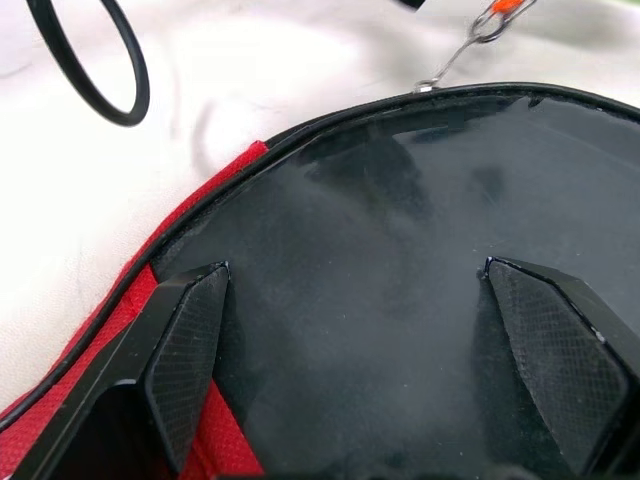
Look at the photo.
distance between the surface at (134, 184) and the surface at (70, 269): 3.3 centimeters
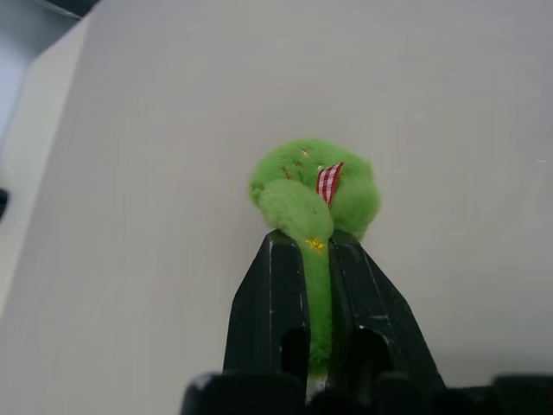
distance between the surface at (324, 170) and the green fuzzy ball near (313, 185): 0.6 centimeters
